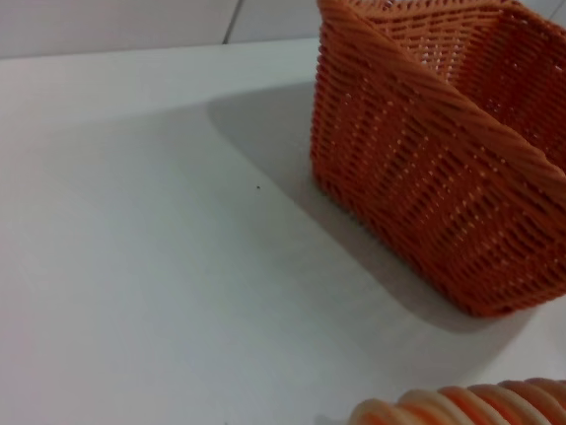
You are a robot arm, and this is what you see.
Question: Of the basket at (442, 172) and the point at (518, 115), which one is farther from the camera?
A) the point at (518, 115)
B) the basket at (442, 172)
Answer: A

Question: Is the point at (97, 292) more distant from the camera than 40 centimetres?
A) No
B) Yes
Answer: A

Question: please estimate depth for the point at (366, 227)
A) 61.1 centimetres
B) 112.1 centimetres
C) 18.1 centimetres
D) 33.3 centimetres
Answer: D

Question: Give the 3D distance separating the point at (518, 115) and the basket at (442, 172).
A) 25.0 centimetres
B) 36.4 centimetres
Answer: A

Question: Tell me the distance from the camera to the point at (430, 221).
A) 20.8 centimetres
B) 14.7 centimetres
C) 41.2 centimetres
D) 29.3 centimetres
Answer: D

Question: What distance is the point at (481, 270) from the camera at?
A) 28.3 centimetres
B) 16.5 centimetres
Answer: A

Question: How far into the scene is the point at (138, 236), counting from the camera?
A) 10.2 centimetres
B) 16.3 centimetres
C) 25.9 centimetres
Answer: C

